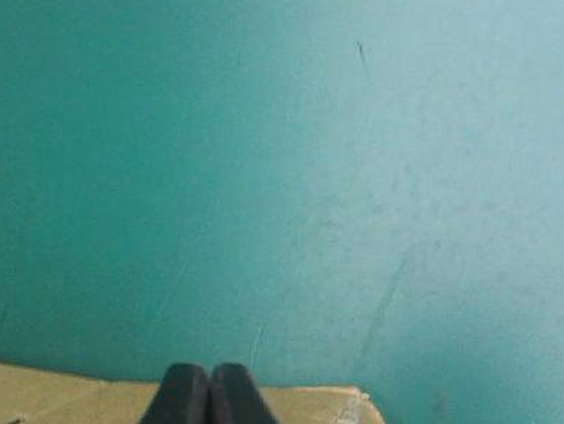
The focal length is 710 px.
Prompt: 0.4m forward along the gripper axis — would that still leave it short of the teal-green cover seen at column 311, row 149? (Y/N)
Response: N.

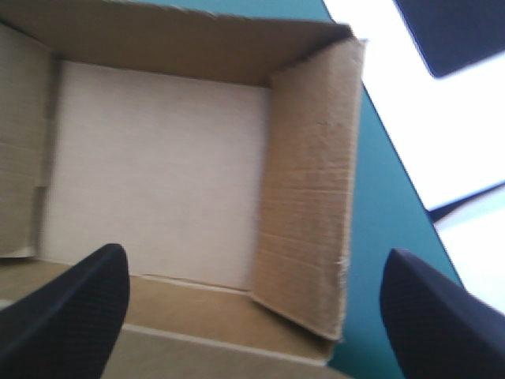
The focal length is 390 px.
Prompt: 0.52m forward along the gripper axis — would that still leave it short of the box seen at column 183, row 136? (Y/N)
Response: N.

